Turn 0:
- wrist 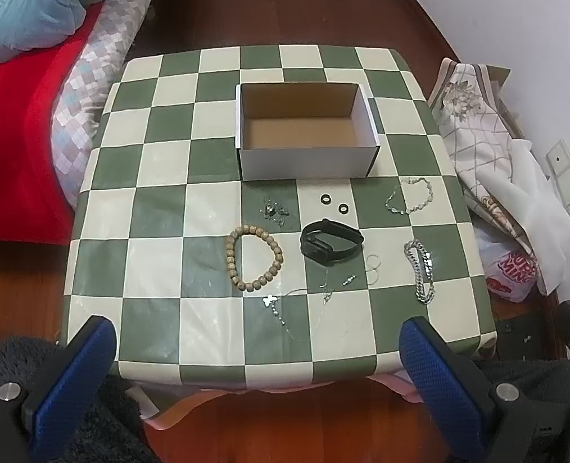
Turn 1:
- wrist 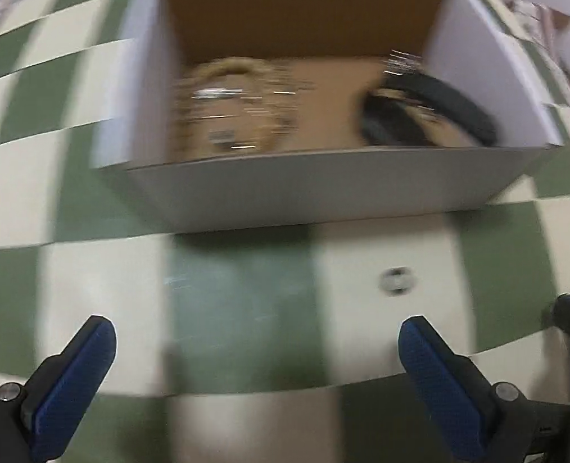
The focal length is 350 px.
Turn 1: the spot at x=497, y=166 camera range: 12.8 cm
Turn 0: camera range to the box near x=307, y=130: 51.8 cm
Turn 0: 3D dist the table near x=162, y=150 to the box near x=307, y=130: 22.5 cm
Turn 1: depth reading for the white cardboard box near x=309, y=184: 13.1 cm
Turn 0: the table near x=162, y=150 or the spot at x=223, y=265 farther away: The table near x=162, y=150
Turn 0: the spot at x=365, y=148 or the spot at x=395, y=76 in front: The spot at x=365, y=148
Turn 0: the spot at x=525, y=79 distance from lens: 85.2 cm
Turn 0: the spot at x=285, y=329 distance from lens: 39.7 cm
